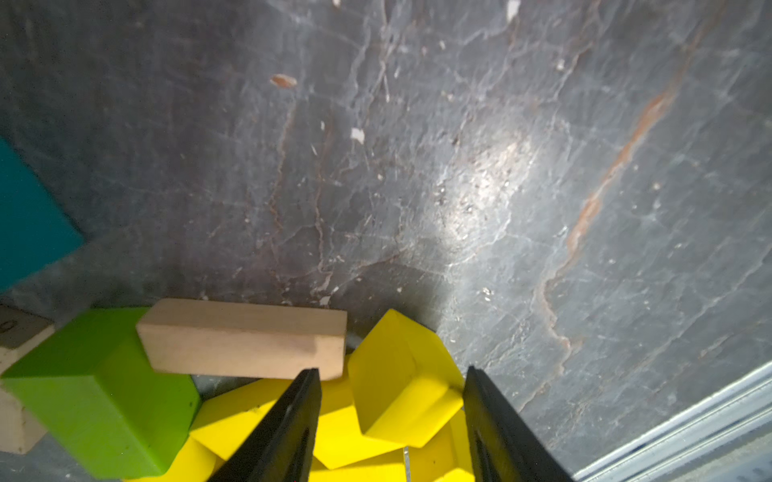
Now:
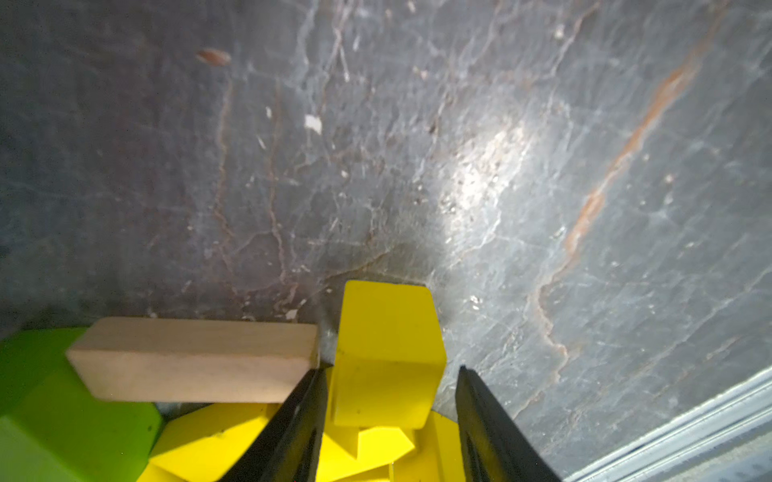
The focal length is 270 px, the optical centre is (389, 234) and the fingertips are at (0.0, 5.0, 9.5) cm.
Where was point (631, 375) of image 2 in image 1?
[630, 370]
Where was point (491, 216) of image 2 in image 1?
[503, 216]
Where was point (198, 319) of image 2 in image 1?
[243, 303]
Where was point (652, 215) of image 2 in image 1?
[643, 218]
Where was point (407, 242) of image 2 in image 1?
[429, 238]
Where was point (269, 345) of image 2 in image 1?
[307, 326]
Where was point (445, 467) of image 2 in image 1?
[458, 451]
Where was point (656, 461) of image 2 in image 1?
[659, 462]
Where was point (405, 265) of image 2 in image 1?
[426, 258]
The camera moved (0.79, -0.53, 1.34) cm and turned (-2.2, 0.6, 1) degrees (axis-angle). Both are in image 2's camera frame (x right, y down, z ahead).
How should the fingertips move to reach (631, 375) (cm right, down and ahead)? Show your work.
Same point in image 1: (630, 370)
Lens distortion: small
Corrected for the turn = (630, 370) rotated by (2.2, -0.6, -1) degrees = (623, 352)
Parallax in y = 352 − 375 = -23 px
Pixels from centre = 352 − 234 = 118 px
Depth = (focal length × move down − pixels from centre × move ahead) / parallax = (270 × (-0.53) − 118 × 1.34) / (-23) = (-143.1 − 158.12) / (-23) = -301.22 / (-23) = 13.1 cm
Right of the camera ≈ 11.8 cm
Down from the camera ≈ 6.5 cm
Offset = (right, down, depth) − fingertips = (11.8, 6.5, 13.1) − (0.0, 5.0, 9.5) = (11.8, 1.5, 3.6) cm
Between the fingers? no
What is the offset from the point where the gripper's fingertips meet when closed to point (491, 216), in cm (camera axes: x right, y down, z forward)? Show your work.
Same point in image 1: (503, 216)
Lens distortion: small
Corrected for the turn = (503, 216) rotated by (2.2, -0.6, -1) degrees = (500, 204)
Parallax in y = 204 − 216 = -12 px
Pixels from centre = 204 − 234 = -30 px
Depth = (focal length × move down − pixels from centre × move ahead) / parallax = (270 × (-0.53) − (-30) × 1.34) / (-12) = (-143.1 − (-40.2)) / (-12) = -102.9 / (-12) = 8.6 cm
Right of the camera = (x − centre x) × depth / focal length = (491 − 389) × 8.6 / 270 = 3.2 cm
Down from the camera = (y − centre y) × depth / focal length = (216 − 234) × 8.6 / 270 = -0.6 cm
Offset = (right, down, depth) − fingertips = (3.2, -0.6, 8.6) − (0.0, 5.0, 9.5) = (3.2, -5.6, -0.9) cm
Between the fingers? no
